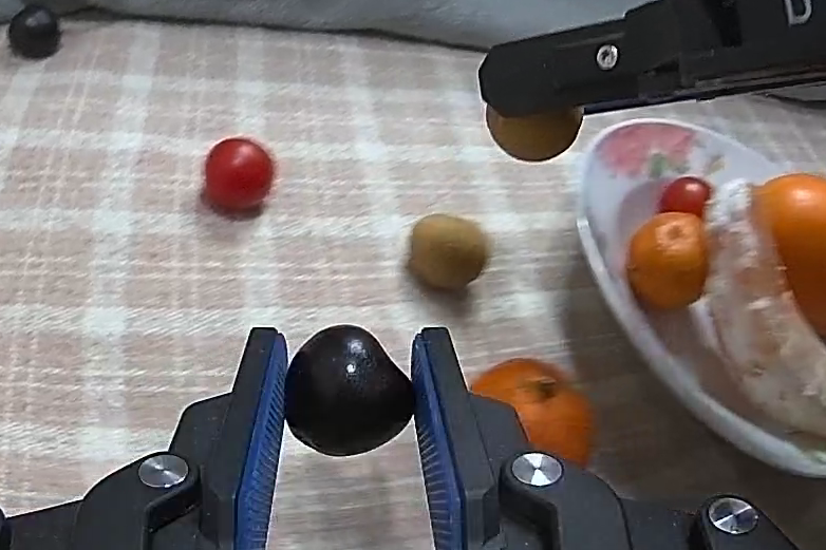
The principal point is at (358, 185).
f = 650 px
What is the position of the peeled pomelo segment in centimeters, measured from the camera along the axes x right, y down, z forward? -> 14.4, 6.4, 17.2
